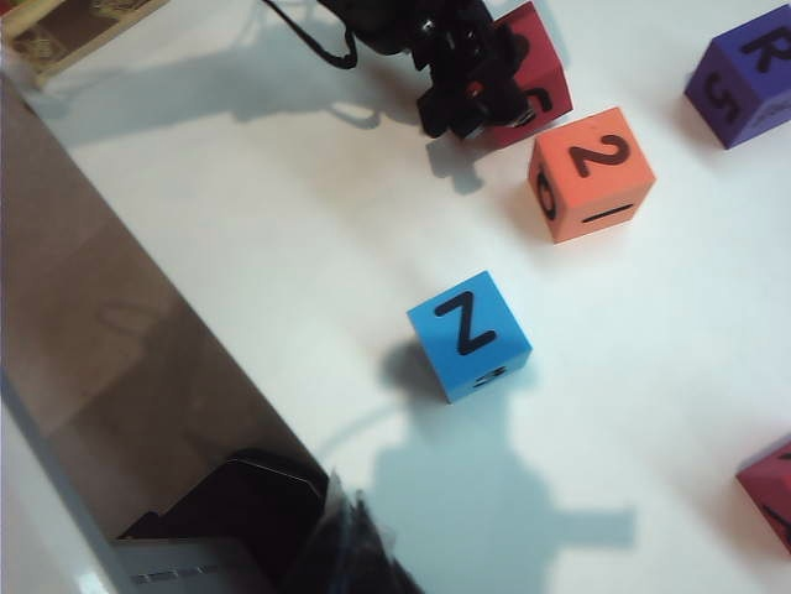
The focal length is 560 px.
The sideways correction needed to align the end effector with the red block @ 768,479 is 18 cm to the right.
The camera is separated from the blue block @ 473,340 by 29 cm.
The purple block @ 739,86 lies roughly 34 cm from the fingertips.
